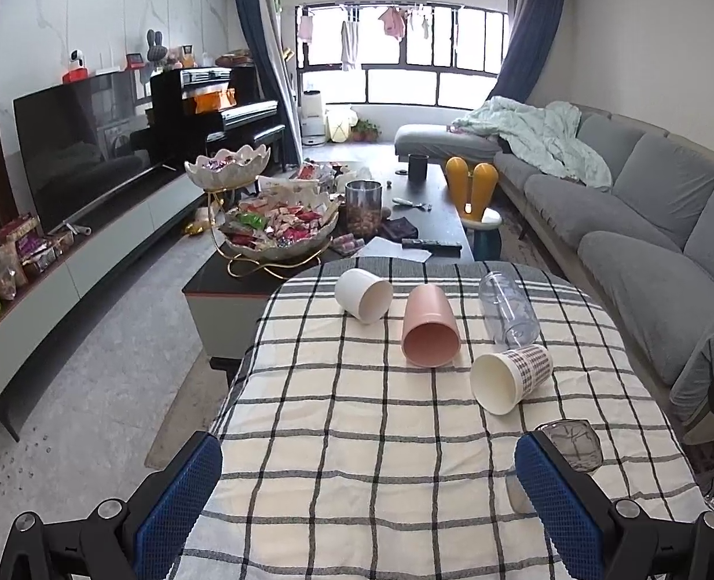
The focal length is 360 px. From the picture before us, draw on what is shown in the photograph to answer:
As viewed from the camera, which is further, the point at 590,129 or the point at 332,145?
the point at 332,145

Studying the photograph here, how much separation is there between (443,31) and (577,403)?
4.929 metres

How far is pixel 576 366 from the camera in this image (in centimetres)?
43.8

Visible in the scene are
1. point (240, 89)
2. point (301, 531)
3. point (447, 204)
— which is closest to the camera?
point (301, 531)

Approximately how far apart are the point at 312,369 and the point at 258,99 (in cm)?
354.3

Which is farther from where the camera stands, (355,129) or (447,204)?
(355,129)

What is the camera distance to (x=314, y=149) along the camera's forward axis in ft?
13.612

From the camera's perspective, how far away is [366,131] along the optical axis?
455.7 centimetres

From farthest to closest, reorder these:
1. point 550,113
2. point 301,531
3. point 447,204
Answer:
point 550,113 > point 447,204 > point 301,531

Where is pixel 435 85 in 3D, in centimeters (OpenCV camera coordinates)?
(103.4, -283.5, 421.5)

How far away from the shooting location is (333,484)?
313 millimetres

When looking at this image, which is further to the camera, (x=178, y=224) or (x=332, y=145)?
(x=332, y=145)

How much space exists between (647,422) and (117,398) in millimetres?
1436

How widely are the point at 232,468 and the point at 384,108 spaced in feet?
16.263

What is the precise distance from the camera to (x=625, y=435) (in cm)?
33.1

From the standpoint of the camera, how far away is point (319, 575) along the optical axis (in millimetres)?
233

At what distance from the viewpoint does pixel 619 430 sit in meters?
0.338

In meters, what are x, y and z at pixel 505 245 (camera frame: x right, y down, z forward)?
(0.825, -0.268, 1.868)

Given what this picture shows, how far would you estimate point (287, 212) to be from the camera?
0.889m

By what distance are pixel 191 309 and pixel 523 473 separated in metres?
0.862

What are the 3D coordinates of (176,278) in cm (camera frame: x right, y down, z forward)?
(-92.3, -8.2, 166.5)

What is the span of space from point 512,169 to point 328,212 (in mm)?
1632

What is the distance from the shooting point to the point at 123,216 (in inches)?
58.55
